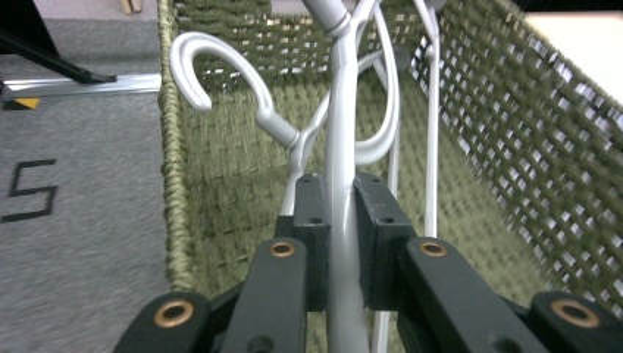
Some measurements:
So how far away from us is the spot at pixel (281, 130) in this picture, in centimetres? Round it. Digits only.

19

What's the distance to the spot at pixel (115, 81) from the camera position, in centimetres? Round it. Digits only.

115

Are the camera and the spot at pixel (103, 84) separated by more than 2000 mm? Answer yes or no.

No.

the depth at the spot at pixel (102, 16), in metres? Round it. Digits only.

1.37

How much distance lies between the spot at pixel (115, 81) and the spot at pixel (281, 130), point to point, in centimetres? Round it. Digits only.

122

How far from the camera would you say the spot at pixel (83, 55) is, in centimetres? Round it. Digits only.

121

